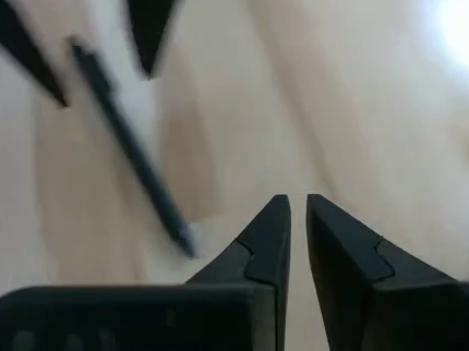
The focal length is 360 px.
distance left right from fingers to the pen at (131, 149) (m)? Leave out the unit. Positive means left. +0.08
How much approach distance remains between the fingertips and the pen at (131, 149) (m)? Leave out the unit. 0.07
